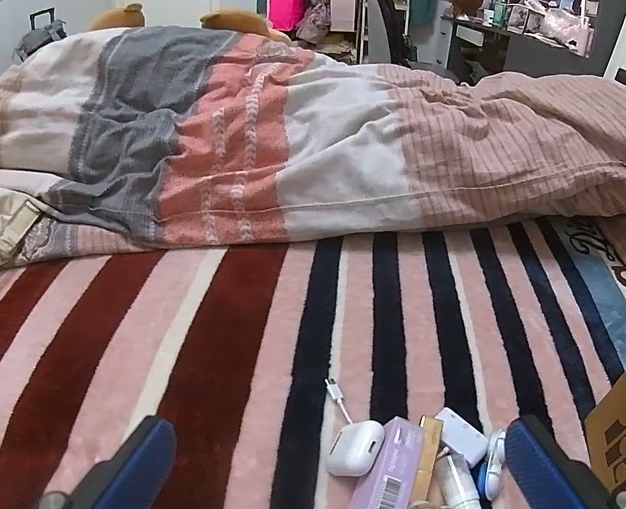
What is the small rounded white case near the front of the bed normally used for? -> Storing and charging wireless earbuds
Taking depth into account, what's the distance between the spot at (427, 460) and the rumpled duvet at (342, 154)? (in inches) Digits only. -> 13.8
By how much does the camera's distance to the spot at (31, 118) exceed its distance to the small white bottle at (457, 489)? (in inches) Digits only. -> 9.2
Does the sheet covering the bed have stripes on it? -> Yes, the sheet has stripes on it.
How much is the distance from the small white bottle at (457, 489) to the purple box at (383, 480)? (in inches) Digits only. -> 2.5
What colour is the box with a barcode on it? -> Light purple
